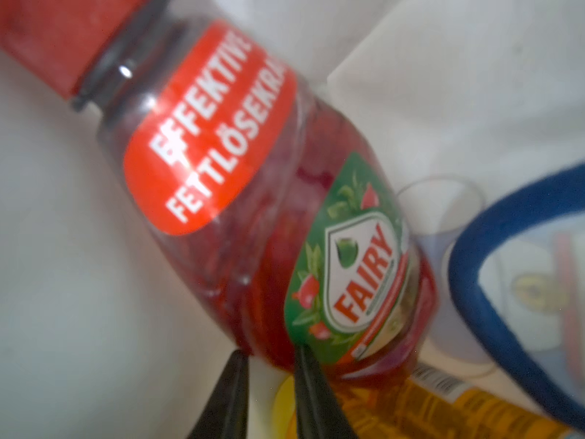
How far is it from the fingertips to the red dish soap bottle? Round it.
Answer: roughly 7 centimeters
